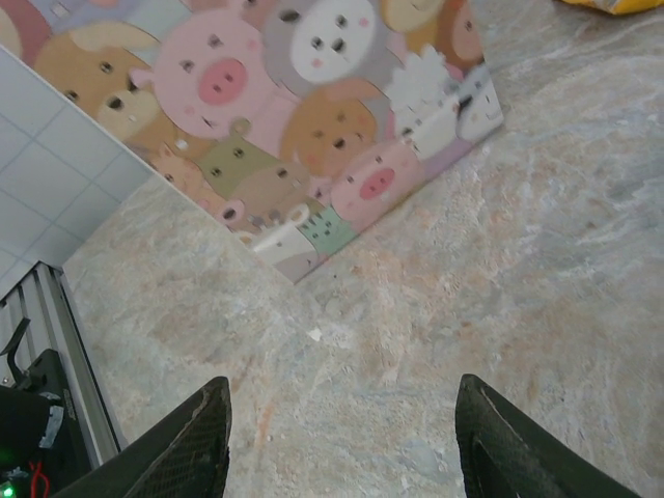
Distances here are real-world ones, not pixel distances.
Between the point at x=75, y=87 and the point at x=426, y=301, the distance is 22.1 cm.
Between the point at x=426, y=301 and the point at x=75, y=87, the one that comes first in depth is the point at x=75, y=87.
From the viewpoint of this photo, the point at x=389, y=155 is 27.1 cm away.
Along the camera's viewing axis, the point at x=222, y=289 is 36.5 cm out.
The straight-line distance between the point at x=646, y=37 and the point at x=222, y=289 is 38.6 cm.
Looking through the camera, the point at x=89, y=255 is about 53.2 cm away.
